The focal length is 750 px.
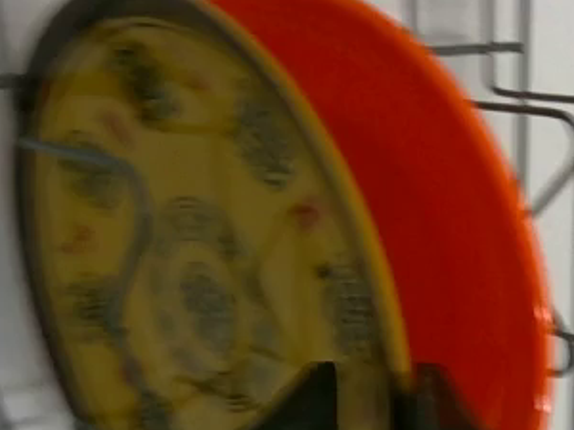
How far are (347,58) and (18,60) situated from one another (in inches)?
4.29

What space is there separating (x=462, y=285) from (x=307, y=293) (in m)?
0.032

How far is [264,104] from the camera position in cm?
15.2

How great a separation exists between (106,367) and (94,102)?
7.2 centimetres

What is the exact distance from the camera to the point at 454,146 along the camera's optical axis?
142 millimetres

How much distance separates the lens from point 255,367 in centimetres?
17.1

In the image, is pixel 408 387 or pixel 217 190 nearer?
pixel 408 387

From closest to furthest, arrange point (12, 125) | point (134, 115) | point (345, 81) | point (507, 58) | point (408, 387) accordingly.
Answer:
point (408, 387), point (345, 81), point (134, 115), point (12, 125), point (507, 58)

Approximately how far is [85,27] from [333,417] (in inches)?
4.76

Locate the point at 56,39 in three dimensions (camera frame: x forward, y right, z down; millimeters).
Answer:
(205, -57, -44)

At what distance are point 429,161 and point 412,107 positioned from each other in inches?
0.43

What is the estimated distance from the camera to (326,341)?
15.0 centimetres

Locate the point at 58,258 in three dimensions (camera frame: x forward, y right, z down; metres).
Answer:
(0.222, -0.063, 0.013)

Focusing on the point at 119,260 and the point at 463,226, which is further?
the point at 119,260

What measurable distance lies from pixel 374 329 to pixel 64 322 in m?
0.122

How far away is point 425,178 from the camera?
0.150 m

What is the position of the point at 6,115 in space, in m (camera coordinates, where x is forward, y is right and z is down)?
(0.227, -0.077, -0.027)

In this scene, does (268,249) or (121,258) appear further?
(121,258)

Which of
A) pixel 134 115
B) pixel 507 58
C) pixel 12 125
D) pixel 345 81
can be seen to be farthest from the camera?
pixel 507 58

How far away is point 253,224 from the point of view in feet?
0.540

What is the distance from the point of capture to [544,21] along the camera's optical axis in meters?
0.290

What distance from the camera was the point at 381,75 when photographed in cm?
15.3

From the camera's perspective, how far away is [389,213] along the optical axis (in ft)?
0.516
